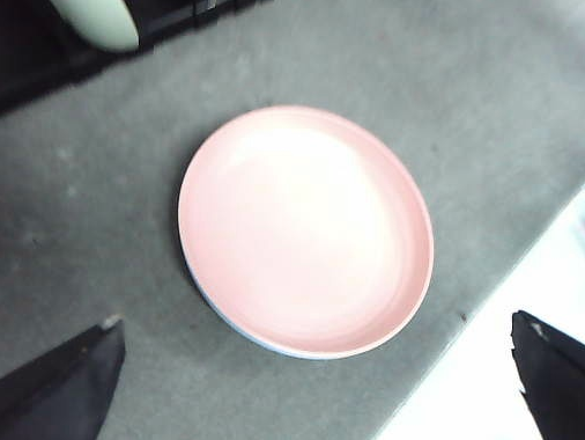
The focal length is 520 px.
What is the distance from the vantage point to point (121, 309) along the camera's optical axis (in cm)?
36.7

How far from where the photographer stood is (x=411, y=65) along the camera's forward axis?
54.0 centimetres

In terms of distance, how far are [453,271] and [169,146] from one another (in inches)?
10.35

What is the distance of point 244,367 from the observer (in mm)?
374

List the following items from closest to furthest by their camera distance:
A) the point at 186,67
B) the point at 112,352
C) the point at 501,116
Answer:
the point at 112,352
the point at 186,67
the point at 501,116

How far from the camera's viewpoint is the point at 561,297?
1.559 ft

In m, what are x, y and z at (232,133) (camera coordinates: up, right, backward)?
(0.068, -0.047, -0.414)

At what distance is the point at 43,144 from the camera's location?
39.6 centimetres

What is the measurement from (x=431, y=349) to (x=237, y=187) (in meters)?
0.202

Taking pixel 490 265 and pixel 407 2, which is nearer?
pixel 490 265

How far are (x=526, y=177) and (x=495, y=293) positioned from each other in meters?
0.139

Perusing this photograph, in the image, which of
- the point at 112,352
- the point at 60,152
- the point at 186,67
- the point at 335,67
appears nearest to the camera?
the point at 112,352

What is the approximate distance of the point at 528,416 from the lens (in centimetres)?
42.1

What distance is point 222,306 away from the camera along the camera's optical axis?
0.364 metres

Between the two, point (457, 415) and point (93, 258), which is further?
point (457, 415)

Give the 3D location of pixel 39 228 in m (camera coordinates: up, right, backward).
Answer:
(-0.006, -0.173, -0.373)

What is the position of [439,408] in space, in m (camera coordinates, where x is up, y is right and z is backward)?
(-0.144, 0.113, -0.403)

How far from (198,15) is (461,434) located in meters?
0.405

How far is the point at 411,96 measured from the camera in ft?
1.715

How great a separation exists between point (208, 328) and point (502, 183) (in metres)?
0.319

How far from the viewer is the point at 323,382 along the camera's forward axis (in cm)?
38.5

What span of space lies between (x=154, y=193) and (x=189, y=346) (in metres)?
0.118
